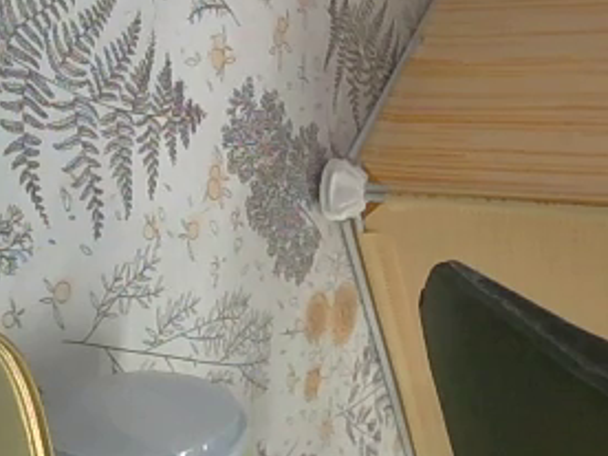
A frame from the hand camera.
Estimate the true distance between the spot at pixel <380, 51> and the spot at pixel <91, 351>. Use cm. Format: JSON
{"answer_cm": 31.9}
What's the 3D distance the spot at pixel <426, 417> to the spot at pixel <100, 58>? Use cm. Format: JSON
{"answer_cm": 40.9}
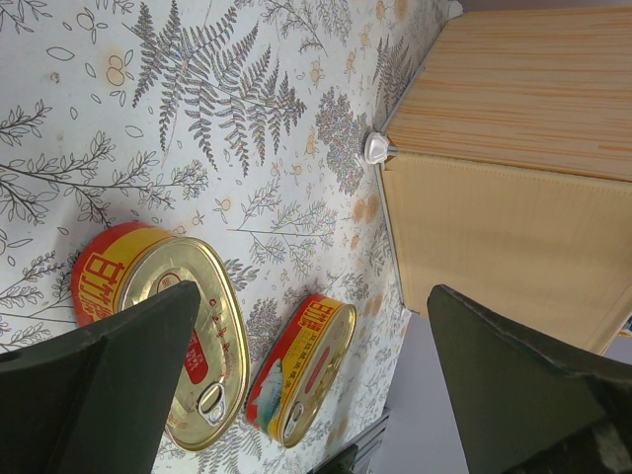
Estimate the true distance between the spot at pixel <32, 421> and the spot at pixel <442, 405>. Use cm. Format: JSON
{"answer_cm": 87.5}
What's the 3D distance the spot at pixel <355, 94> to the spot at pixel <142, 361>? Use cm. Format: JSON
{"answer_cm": 34.5}
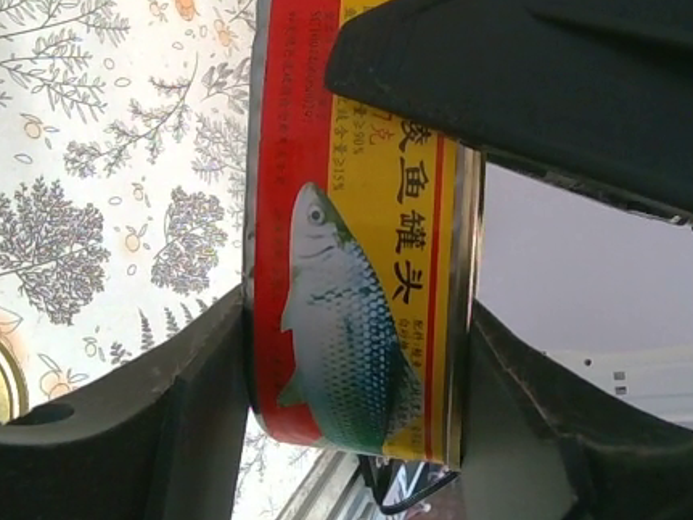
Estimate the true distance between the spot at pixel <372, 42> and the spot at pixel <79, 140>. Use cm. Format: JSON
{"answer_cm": 22.7}
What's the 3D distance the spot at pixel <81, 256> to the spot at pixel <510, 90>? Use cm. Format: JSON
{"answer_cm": 23.8}
